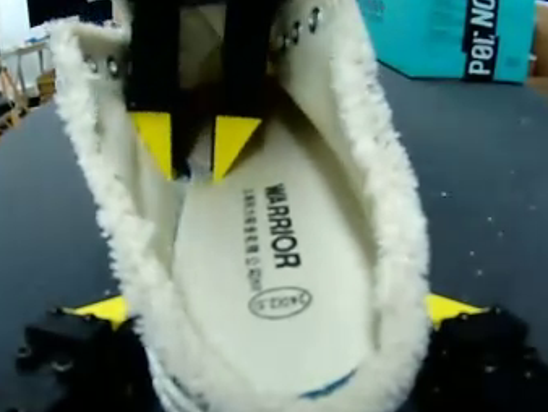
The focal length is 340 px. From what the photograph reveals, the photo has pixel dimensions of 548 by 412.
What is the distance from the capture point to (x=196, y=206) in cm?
13.6

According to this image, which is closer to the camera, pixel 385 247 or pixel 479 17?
pixel 385 247

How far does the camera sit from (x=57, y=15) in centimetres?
228.6

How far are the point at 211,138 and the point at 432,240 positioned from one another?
111 millimetres

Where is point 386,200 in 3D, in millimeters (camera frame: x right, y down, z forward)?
(27, -1, 78)

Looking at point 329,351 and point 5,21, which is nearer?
point 329,351

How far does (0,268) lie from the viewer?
126mm

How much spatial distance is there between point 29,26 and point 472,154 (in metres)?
3.418

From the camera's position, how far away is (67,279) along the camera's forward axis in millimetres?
126

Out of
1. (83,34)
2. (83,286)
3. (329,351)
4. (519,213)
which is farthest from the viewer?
(519,213)

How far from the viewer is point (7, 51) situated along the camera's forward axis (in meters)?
1.999

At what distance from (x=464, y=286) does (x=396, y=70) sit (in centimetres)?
35.9

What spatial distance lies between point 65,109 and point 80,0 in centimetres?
338.2

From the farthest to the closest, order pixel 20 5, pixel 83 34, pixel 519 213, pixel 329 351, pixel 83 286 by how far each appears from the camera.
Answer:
pixel 20 5
pixel 519 213
pixel 83 286
pixel 83 34
pixel 329 351

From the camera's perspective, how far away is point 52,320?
66mm

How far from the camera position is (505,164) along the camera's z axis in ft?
0.642

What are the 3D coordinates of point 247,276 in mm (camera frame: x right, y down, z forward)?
(-8, 21, 100)

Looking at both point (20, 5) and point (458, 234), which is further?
point (20, 5)

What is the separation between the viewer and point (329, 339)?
7.5 centimetres

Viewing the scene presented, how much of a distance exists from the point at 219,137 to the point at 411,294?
0.352 feet

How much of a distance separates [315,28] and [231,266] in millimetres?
89

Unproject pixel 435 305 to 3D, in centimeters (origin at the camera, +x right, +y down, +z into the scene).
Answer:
(4.4, 2.9, 8.4)

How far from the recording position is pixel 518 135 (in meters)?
0.237
